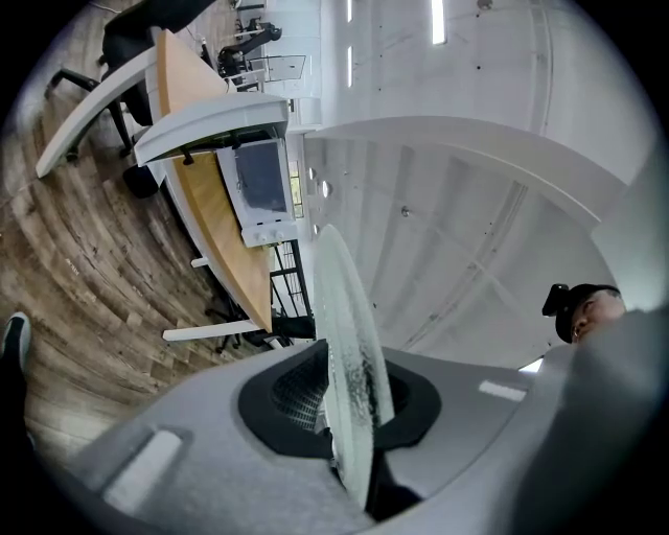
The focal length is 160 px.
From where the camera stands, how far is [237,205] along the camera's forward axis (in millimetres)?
518

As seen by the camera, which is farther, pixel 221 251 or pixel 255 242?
pixel 255 242

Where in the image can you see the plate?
[346, 345]

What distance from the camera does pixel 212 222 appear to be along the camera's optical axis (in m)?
0.376

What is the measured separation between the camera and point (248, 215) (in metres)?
0.573

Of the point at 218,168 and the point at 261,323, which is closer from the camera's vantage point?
the point at 218,168

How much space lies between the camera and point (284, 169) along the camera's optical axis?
0.487m

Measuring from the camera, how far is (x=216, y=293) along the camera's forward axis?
4.368 feet

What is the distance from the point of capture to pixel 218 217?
16.46 inches

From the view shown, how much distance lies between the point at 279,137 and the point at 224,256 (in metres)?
0.409

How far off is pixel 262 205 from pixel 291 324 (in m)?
1.087

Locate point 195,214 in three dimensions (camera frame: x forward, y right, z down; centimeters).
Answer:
(31.2, -35.3, -12.8)

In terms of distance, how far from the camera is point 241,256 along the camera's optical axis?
22.92 inches

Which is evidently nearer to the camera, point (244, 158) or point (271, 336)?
point (244, 158)

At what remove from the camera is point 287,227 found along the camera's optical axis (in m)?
0.629

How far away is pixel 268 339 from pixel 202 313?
0.615m

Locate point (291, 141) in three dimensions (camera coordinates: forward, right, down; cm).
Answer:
(461.4, -157.4, -435.5)

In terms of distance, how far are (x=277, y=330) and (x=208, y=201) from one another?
1.263m
